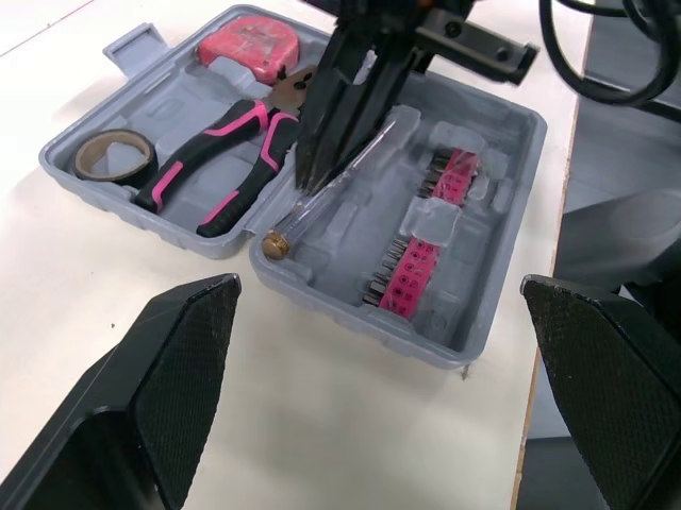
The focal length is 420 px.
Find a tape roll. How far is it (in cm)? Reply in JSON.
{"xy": [93, 149], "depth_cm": 23.6}
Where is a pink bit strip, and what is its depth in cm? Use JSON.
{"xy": [415, 268], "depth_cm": 21.0}
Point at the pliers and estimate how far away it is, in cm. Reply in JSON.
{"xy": [275, 114], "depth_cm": 25.9}
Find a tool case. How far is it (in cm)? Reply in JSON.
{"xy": [173, 96], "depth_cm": 27.0}
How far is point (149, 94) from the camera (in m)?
0.265
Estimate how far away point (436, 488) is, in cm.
17.3
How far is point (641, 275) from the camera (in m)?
0.365
